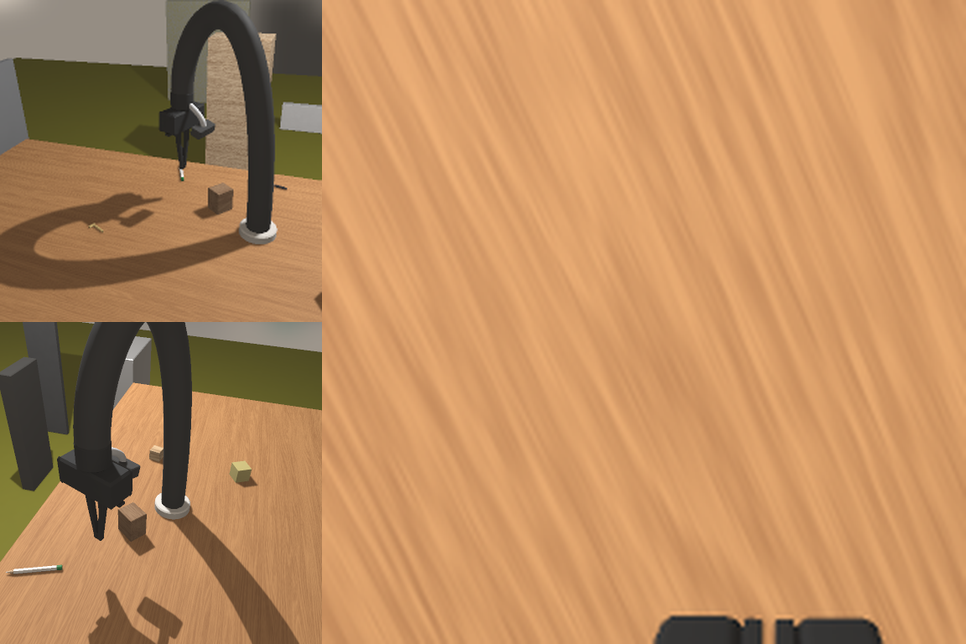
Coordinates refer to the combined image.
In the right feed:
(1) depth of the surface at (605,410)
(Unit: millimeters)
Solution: about 224 mm
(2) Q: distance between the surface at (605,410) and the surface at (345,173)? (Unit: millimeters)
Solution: about 47 mm
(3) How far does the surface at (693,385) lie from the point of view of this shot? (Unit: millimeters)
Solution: about 223 mm
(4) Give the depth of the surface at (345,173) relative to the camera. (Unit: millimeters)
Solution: about 218 mm
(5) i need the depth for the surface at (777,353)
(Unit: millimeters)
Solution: about 220 mm
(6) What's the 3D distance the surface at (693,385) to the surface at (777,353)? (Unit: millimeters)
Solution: about 12 mm
